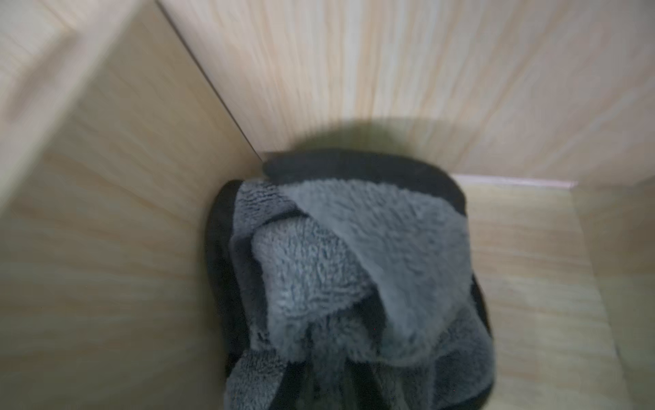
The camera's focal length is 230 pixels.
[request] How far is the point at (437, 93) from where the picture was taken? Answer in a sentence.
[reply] I'd say 2.9 inches.
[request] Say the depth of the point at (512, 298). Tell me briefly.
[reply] Estimated at 4.8 inches.
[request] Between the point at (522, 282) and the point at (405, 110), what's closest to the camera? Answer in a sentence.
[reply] The point at (405, 110) is closer.
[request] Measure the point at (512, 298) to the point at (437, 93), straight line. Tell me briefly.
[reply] Around 4.4 inches, point to point.
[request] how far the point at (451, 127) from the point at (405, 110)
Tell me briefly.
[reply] Close to 0.8 inches.
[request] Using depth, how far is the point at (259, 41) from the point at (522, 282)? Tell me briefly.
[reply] Close to 6.3 inches.
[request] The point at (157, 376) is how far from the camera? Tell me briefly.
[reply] 2.9 inches from the camera.
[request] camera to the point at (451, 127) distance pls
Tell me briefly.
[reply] Roughly 3.4 inches from the viewpoint.
